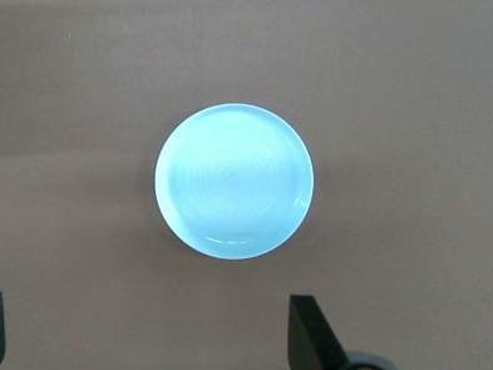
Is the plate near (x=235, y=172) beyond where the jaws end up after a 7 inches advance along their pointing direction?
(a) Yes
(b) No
a
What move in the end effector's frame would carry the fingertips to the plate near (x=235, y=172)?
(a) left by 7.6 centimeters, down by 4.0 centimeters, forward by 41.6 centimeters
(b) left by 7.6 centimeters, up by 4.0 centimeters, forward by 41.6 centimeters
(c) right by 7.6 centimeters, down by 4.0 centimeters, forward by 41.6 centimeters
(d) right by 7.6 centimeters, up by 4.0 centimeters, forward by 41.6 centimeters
c
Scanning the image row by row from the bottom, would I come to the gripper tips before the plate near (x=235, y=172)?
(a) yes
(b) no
a
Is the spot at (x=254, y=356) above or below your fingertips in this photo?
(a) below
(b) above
a
